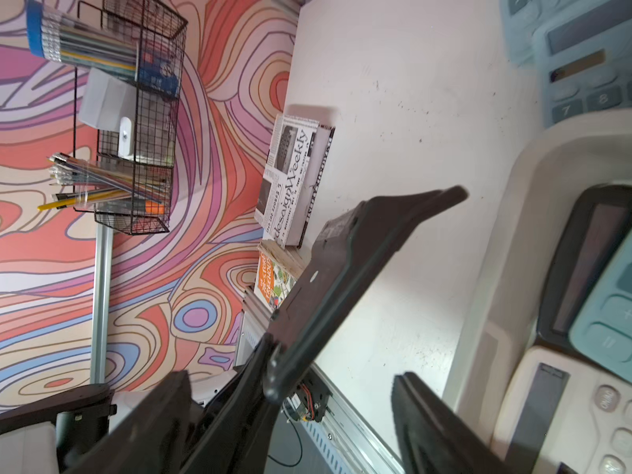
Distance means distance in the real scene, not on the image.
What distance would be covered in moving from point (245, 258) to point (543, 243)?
2.259 ft

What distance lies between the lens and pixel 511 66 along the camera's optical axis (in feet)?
1.019

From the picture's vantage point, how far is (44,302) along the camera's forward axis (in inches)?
20.33

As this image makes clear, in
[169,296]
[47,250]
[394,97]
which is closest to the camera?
[394,97]

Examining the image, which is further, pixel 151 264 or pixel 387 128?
pixel 151 264

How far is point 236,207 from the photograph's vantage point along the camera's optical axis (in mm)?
726

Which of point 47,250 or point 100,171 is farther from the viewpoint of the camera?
point 47,250

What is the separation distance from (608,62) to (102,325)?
2.863 ft

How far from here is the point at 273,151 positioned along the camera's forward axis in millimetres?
636

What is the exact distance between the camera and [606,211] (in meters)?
0.214

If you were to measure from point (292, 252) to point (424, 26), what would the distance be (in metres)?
0.419

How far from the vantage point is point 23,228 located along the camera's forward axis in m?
0.467

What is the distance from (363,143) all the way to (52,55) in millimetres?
496

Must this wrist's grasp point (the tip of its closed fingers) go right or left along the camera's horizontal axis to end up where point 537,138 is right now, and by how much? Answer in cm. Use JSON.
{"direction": "right", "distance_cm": 14.0}

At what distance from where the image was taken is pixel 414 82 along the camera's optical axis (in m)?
0.401

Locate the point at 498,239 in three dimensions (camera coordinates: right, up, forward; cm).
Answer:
(11.8, -0.2, 18.3)

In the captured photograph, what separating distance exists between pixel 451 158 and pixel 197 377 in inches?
33.57

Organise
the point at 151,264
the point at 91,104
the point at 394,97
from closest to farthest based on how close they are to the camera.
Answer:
the point at 91,104
the point at 394,97
the point at 151,264

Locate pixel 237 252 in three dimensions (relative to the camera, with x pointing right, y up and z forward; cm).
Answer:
(-23.1, -4.4, 76.2)

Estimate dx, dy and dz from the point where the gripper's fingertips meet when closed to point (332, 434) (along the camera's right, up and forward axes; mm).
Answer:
(35, -286, 394)

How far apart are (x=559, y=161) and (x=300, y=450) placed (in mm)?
627

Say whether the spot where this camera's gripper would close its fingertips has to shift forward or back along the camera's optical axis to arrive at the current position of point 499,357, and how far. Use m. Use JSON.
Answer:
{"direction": "forward", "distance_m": 0.135}

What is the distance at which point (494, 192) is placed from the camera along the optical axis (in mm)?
318

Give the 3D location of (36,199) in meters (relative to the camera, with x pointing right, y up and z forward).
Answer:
(-0.538, 0.067, 0.470)

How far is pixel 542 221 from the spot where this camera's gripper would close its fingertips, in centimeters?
20.5

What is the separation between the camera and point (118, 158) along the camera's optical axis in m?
0.442

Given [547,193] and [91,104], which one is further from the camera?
[91,104]
